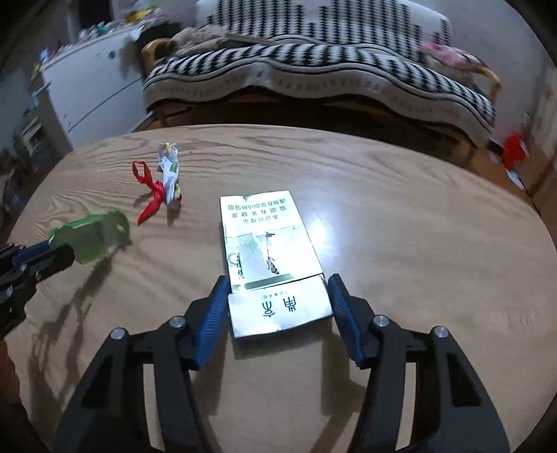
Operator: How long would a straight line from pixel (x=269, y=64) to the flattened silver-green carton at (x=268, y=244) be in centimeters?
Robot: 75.0 centimeters.
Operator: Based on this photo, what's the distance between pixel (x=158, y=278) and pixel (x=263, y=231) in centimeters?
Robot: 8.9 centimeters.
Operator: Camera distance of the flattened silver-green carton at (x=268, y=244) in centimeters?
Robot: 13.6 centimeters.
